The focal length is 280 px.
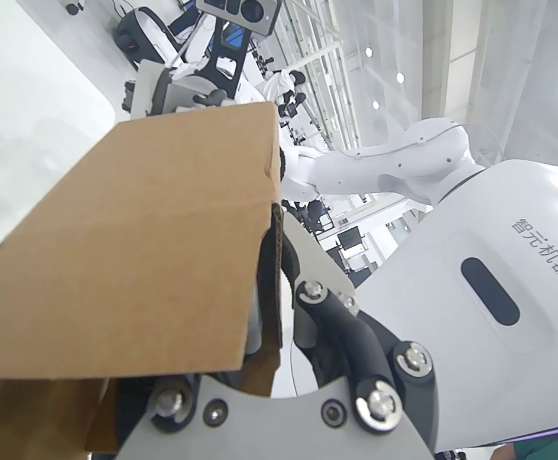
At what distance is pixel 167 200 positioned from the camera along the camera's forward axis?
93 mm

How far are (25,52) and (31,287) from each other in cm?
48.8

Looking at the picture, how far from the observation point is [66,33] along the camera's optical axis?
1.61m

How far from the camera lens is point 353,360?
0.07 meters

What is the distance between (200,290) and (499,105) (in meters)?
5.73

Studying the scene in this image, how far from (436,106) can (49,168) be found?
6.22 meters

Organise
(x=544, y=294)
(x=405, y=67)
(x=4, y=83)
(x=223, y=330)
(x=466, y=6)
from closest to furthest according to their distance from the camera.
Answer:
(x=223, y=330) < (x=544, y=294) < (x=4, y=83) < (x=466, y=6) < (x=405, y=67)

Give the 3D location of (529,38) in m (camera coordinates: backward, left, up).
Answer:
(-3.193, -3.150, 2.396)

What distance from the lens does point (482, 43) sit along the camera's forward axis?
3.97 metres

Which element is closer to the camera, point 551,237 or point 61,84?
point 551,237

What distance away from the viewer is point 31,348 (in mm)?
62

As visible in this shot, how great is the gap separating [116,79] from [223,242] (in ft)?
8.35

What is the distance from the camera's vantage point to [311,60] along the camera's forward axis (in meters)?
5.19

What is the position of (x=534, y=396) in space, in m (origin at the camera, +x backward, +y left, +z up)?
(-0.230, -0.216, -0.142)

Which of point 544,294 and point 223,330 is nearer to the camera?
point 223,330

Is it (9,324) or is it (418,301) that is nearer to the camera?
(9,324)

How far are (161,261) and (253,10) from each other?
0.23 meters

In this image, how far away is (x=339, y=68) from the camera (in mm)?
5480

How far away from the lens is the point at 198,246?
7.8 cm

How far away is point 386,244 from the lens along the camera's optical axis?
5546 millimetres

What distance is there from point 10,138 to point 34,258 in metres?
0.34

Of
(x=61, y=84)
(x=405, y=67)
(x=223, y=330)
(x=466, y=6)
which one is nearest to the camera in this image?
(x=223, y=330)

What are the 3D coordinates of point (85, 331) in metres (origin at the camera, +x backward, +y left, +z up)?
(-0.064, 0.044, -0.023)
